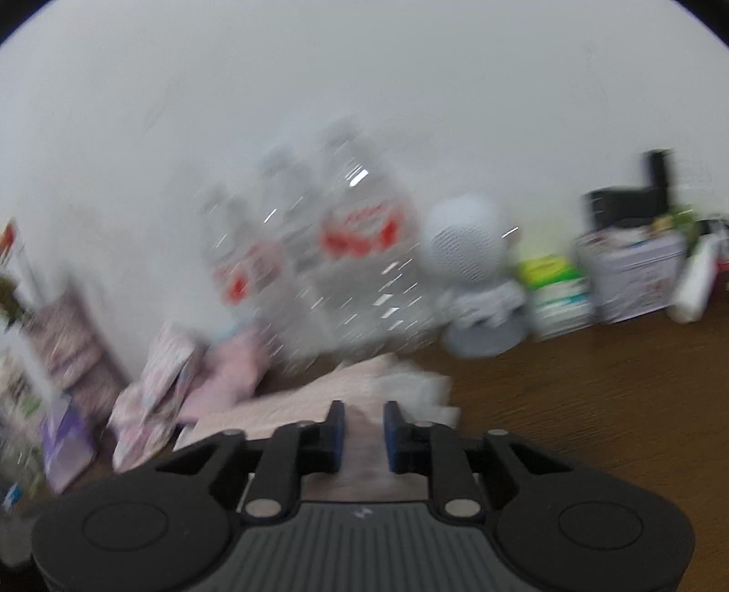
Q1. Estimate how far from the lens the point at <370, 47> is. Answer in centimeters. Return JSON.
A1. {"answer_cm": 21.1}

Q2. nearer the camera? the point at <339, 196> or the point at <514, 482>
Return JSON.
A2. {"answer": "point at <514, 482>"}

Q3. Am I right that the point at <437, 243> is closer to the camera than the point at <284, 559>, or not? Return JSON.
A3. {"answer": false}

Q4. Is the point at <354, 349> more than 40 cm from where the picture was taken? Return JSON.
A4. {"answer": false}

